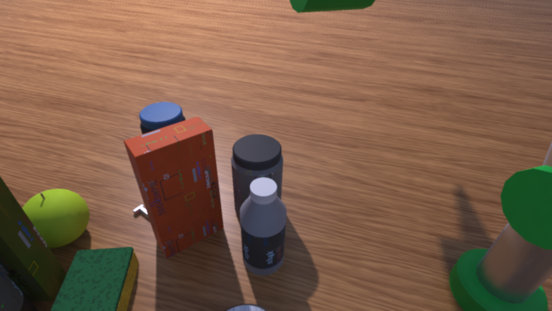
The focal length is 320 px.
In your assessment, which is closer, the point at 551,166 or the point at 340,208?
the point at 551,166

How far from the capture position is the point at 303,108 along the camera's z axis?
760mm

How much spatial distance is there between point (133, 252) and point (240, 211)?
153 mm

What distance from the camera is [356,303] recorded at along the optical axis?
0.390 metres

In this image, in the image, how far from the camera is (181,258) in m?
0.433

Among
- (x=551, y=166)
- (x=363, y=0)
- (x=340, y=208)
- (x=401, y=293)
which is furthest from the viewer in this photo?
(x=340, y=208)

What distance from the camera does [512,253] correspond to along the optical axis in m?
0.331

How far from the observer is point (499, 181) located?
575 millimetres

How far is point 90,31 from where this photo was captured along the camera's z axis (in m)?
1.150

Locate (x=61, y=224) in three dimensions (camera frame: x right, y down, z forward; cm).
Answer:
(-27.3, 8.8, 40.6)

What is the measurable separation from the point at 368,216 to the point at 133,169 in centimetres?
34.6

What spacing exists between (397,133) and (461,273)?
0.354 metres

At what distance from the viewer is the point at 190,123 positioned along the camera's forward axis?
375 millimetres

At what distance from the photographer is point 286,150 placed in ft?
2.059

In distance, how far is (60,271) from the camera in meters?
0.397

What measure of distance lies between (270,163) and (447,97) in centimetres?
62.8

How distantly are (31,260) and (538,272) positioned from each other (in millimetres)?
530

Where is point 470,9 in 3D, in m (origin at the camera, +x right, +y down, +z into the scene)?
(0.951, -0.711, 1.557)

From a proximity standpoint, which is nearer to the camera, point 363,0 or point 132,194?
point 363,0

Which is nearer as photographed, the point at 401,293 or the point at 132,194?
the point at 401,293

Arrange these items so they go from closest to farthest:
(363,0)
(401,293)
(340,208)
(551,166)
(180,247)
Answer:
(551,166), (363,0), (401,293), (180,247), (340,208)

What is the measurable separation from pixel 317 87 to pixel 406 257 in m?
0.520

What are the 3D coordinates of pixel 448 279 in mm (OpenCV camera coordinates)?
(226, 162, 419)
